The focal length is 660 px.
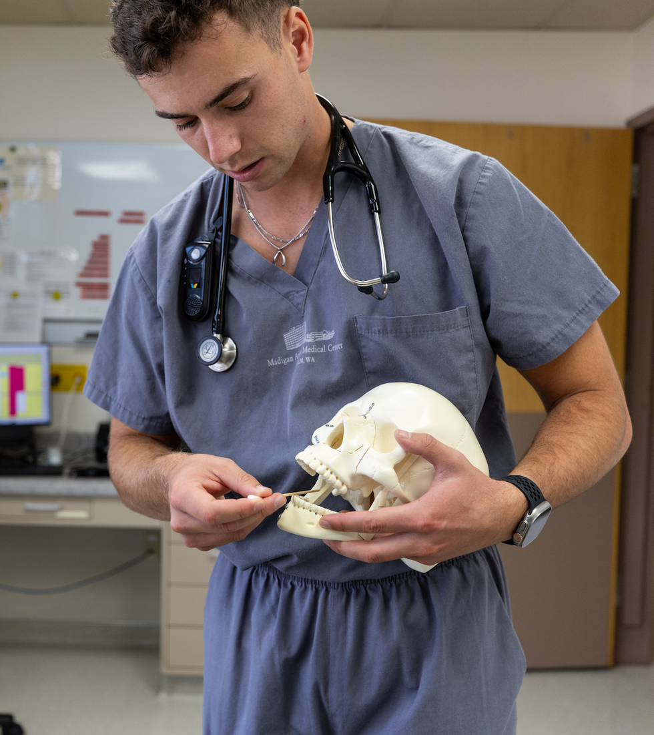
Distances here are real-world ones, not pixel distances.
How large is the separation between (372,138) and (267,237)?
0.22 metres

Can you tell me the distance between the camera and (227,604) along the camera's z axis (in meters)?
1.01

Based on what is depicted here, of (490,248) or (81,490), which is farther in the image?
(81,490)

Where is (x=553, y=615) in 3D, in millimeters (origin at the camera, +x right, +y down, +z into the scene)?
(1065, 1167, 3100)

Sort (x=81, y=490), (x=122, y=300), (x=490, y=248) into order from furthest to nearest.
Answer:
(x=81, y=490)
(x=122, y=300)
(x=490, y=248)

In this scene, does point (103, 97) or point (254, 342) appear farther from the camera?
point (103, 97)

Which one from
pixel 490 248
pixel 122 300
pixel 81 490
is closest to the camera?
pixel 490 248

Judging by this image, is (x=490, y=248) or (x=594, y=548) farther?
(x=594, y=548)

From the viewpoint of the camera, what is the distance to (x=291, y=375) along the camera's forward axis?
3.14 feet

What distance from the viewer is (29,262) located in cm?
330

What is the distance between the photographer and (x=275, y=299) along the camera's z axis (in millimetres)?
982

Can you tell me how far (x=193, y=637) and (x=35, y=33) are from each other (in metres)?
2.96

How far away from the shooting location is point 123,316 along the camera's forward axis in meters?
1.09

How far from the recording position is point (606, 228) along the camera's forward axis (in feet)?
9.86

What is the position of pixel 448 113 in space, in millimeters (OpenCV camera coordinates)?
(599, -1257, 3258)

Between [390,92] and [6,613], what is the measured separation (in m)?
3.31

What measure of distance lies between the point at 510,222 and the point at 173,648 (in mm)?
2582

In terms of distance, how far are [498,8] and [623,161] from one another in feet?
2.92

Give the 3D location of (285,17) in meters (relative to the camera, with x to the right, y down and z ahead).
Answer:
(-0.05, -0.46, 0.86)

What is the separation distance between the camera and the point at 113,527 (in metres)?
3.23

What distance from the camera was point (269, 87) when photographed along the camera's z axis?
33.2 inches

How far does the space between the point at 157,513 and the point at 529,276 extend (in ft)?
2.16

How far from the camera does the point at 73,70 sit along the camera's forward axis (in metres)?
3.26
